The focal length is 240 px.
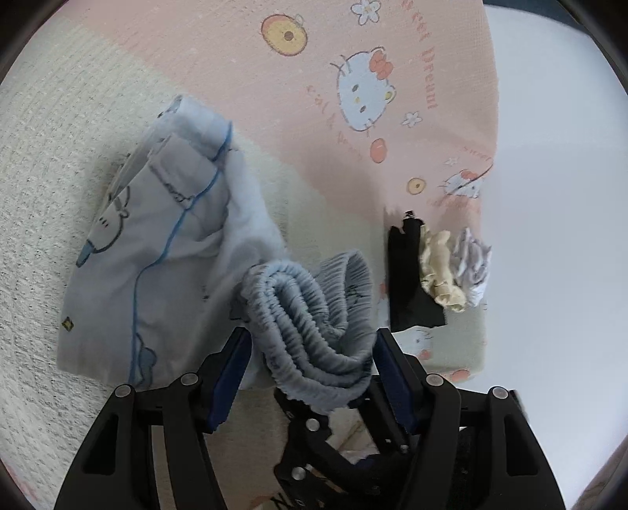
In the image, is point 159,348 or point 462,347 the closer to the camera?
point 159,348

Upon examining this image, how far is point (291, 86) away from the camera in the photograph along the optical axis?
0.239m

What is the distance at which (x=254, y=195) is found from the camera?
13.4 cm

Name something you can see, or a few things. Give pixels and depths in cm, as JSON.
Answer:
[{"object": "pink-and-cream cartoon-cat blanket", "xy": [314, 71], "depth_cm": 24.9}]

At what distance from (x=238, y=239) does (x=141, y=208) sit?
56 millimetres

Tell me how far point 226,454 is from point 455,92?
2.291 ft

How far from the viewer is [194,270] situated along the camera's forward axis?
0.383 feet

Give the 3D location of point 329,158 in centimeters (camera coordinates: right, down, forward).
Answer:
(2.5, -15.4, 32.2)

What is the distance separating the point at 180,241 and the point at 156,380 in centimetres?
7.0

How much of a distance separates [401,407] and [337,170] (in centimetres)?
33.1

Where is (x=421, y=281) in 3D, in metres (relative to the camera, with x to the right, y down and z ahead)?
(0.204, 0.029, 0.419)

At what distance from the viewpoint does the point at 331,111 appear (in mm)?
316

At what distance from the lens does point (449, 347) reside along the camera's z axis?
0.575m

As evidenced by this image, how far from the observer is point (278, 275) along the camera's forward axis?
0.384 ft

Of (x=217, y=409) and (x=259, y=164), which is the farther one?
(x=259, y=164)

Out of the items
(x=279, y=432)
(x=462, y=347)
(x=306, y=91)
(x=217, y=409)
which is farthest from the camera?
(x=462, y=347)

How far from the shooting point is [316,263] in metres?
0.256

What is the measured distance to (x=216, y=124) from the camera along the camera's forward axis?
0.106 meters
